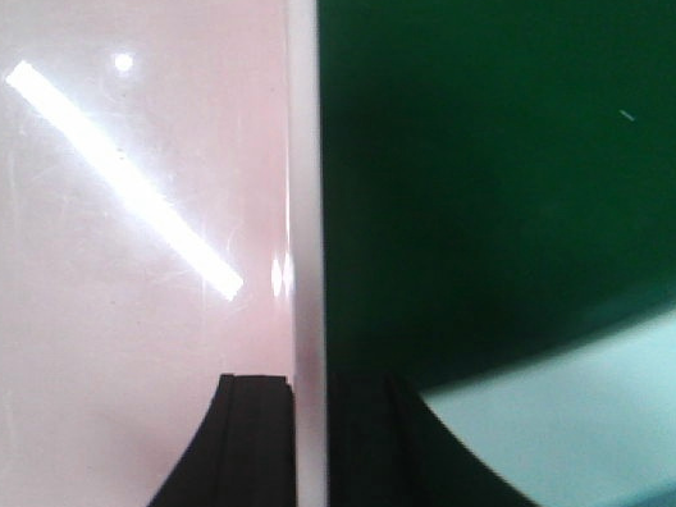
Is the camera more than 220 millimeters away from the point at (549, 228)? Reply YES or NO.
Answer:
YES
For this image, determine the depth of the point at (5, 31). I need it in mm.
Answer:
The scene depth at the point at (5, 31) is 202 millimeters.
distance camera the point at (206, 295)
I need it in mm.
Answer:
The point at (206, 295) lies at roughly 203 millimeters from the camera.
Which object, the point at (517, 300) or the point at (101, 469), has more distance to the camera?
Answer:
As for the point at (517, 300) and the point at (101, 469), the farther away is the point at (517, 300).
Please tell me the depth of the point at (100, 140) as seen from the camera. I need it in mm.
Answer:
In this image, the depth of the point at (100, 140) is roughly 198 millimeters.
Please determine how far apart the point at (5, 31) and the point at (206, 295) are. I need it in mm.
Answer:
The actual distance between the point at (5, 31) and the point at (206, 295) is close to 108 millimeters.
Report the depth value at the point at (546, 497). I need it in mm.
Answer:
The range from the camera to the point at (546, 497) is 247 millimeters.
